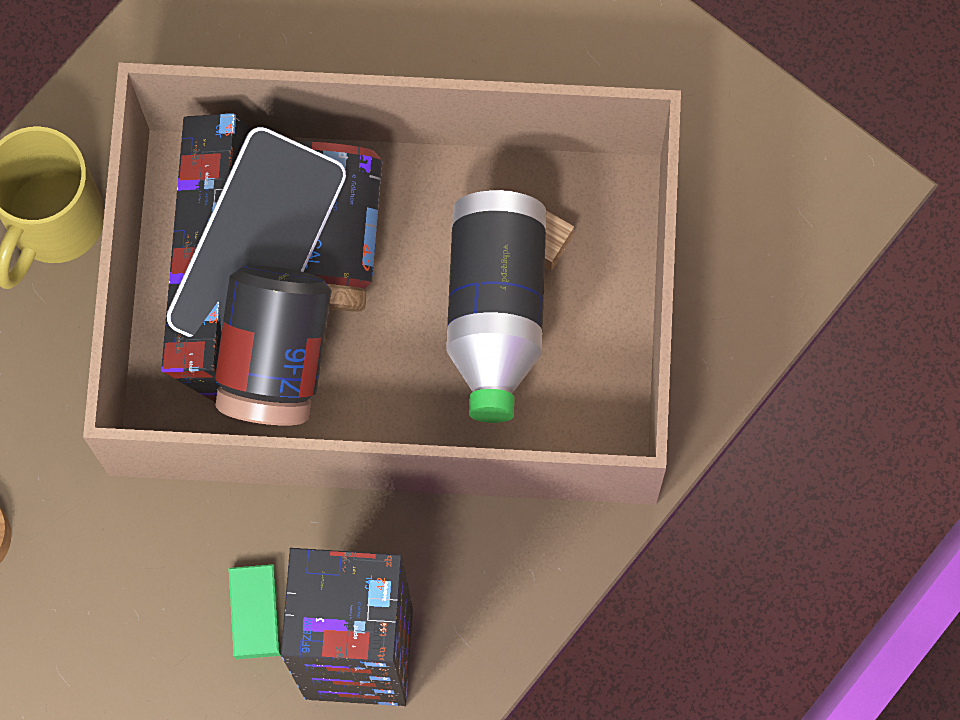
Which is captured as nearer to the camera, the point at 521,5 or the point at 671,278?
the point at 671,278

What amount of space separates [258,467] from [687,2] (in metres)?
0.468

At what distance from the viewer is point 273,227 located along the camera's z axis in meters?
1.815

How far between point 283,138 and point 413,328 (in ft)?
0.597

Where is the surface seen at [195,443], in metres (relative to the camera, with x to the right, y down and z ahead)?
(-0.185, 0.054, 1.773)

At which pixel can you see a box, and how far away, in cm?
[348, 626], 165.0 cm

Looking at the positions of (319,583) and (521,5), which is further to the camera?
(521,5)

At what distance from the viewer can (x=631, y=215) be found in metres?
1.931

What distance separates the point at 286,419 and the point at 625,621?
0.963 metres

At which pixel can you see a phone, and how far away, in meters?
(258, 221), 1.813 meters

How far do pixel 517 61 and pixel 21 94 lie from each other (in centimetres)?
98.5

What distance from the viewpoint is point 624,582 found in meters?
2.679

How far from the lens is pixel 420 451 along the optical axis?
1.770 m

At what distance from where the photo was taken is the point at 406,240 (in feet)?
6.325

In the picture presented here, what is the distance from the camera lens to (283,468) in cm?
183.4

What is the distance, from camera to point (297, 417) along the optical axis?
69.95 inches

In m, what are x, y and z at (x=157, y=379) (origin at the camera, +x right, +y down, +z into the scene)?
(-0.226, 0.014, 1.904)

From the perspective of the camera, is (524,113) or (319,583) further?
(524,113)

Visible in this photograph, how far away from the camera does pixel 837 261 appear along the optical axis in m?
1.925
